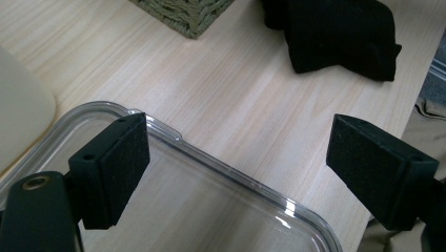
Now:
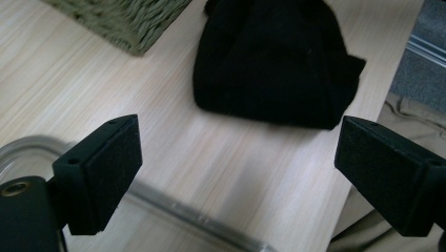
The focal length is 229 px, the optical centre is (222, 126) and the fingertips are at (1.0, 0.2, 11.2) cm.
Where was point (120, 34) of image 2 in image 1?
[183, 15]
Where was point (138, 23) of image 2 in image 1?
[201, 6]
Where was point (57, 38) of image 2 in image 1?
[118, 18]
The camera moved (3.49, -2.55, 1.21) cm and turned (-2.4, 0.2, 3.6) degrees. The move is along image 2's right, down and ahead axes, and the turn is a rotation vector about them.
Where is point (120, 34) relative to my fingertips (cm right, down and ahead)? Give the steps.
Match in image 1: (183, 15)
Lens distortion: small
Corrected for the turn = (183, 15) rotated by (2.4, -0.2, -3.6) degrees = (174, 6)
Shift in x = 174 - 120 = 54 px
Pixels from centre = 174 - 222 = -48 px
Depth = (focal length · move right - pixels from centre · move ahead) / shift = (229 · 3.49 - (-48) · 1.21) / 54 = (799.21 - (-58.08)) / 54 = 857.29 / 54 = 15.9 cm
Right of the camera ≈ -7.2 cm
Down from the camera ≈ -6.5 cm
Offset = (right, down, depth) - fingertips = (-7.2, -6.5, 15.9) - (1.0, 0.2, 11.2) = (-8.2, -6.7, 4.7) cm
Between the fingers? no
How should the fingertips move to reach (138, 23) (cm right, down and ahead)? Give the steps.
Match in image 1: (201, 6)
Lens distortion: small
Corrected for the turn = (201, 6) rotated by (2.4, -0.2, -3.6) degrees = (192, -5)
Shift in x = 192 - 138 = 54 px
Pixels from centre = 192 - 222 = -30 px
Depth = (focal length · move right - pixels from centre · move ahead) / shift = (229 · 3.49 - (-30) · 1.21) / 54 = (799.21 - (-36.3)) / 54 = 835.51 / 54 = 15.5 cm
Right of the camera = (x - centre x) · depth / focal length = (138 - 222) · 15.5 / 229 = -5.7 cm
Down from the camera = (y - centre y) · depth / focal length = (23 - 126) · 15.5 / 229 = -7.0 cm
Offset = (right, down, depth) - fingertips = (-5.7, -7.0, 15.5) - (1.0, 0.2, 11.2) = (-6.7, -7.2, 4.3) cm
Between the fingers? no
